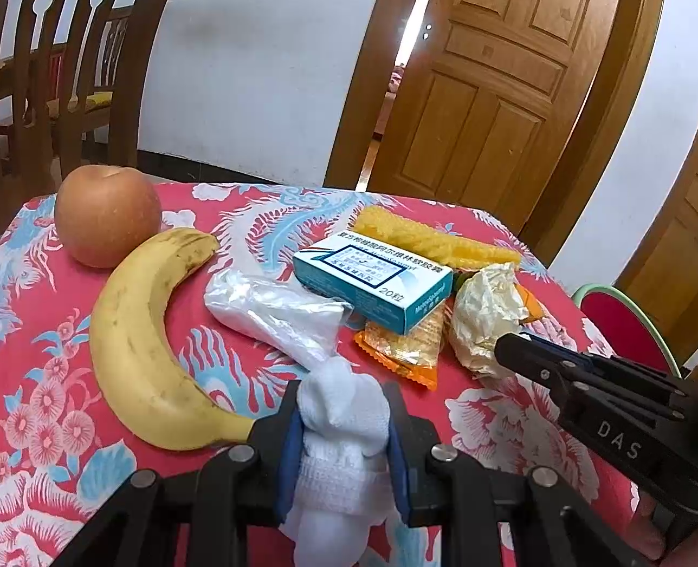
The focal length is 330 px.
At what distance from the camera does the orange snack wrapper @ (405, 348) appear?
around 179 mm
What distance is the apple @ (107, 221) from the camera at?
around 151 mm
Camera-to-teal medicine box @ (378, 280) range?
around 181 mm
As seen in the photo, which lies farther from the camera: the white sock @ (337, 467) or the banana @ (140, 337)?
the banana
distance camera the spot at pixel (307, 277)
around 206 mm
